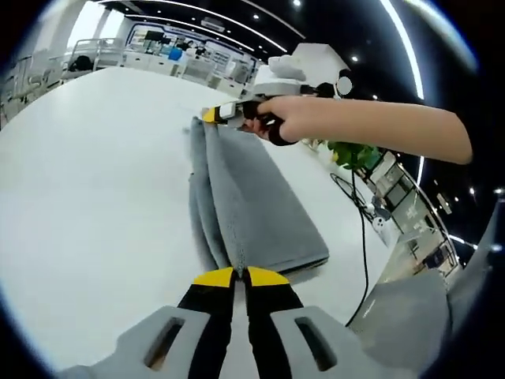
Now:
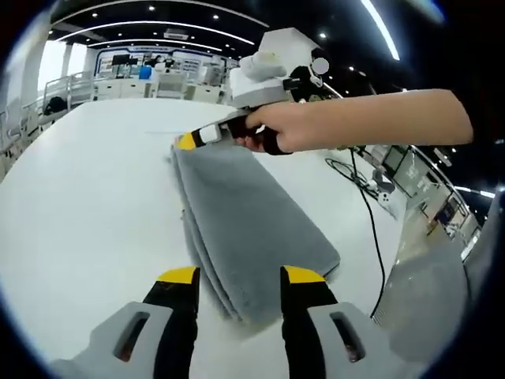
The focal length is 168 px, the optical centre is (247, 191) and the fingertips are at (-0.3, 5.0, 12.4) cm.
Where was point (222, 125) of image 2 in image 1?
[238, 105]
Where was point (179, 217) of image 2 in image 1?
[187, 179]
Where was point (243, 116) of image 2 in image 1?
[257, 102]
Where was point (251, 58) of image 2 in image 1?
[278, 58]
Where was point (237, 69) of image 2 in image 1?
[264, 66]
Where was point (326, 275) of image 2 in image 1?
[314, 262]
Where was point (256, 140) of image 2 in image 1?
[264, 127]
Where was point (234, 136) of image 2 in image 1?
[245, 117]
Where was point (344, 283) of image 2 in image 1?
[328, 279]
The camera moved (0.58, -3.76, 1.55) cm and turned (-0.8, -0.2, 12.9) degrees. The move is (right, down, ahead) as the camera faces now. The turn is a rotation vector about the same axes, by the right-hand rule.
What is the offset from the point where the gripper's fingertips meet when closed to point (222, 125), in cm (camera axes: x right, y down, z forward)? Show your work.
Match in image 1: (238, 105)
Lens distortion: too large to triangulate
Depth ≈ 21.6 cm
Right of the camera ≈ -3.4 cm
Down from the camera ≈ -9.1 cm
Offset = (right, down, depth) - fingertips = (-3.4, -9.1, 21.6) - (-0.3, 5.0, 12.4) = (-3.1, -14.1, 9.2) cm
Is that point where the fingertips would close? no
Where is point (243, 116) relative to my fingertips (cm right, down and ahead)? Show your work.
Match in image 1: (257, 102)
Lens distortion: too large to triangulate
Depth ≈ 20.4 cm
Right of the camera ≈ -0.5 cm
Down from the camera ≈ -9.8 cm
Offset = (right, down, depth) - fingertips = (-0.5, -9.8, 20.4) - (-0.3, 5.0, 12.4) = (-0.2, -14.8, 8.0) cm
Is that point where the fingertips would close? no
